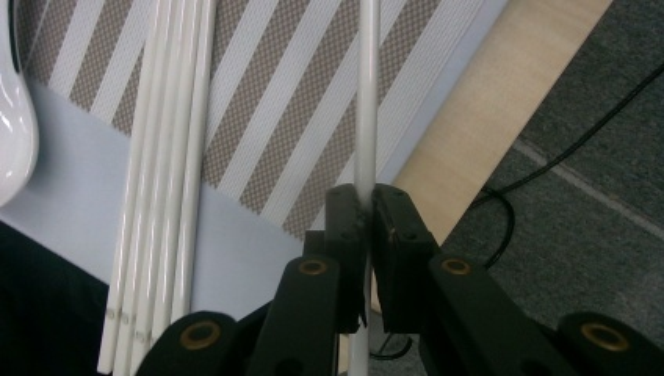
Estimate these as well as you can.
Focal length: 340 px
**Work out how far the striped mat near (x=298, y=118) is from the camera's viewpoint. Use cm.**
The distance from the camera to the striped mat near (x=298, y=118) is 14.7 cm.

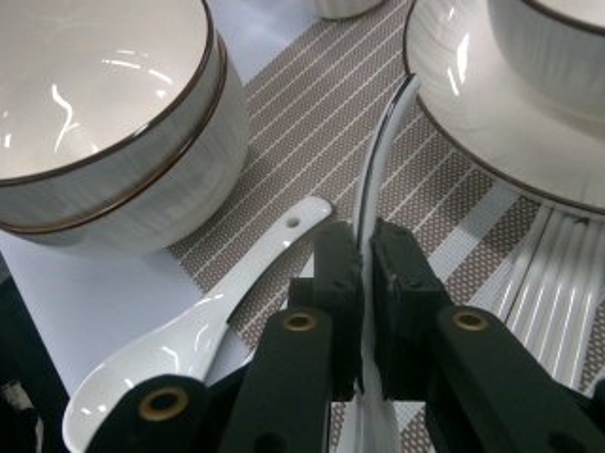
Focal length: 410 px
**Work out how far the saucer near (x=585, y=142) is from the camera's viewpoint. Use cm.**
The distance from the camera to the saucer near (x=585, y=142) is 15.9 cm.

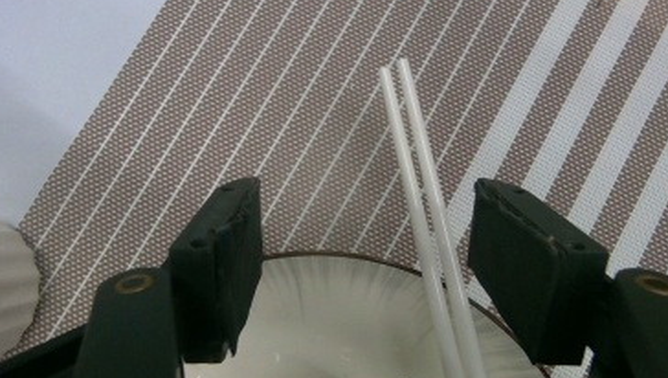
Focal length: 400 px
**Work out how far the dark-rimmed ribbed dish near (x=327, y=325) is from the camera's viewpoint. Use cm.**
The distance from the camera to the dark-rimmed ribbed dish near (x=327, y=325) is 15.9 cm.

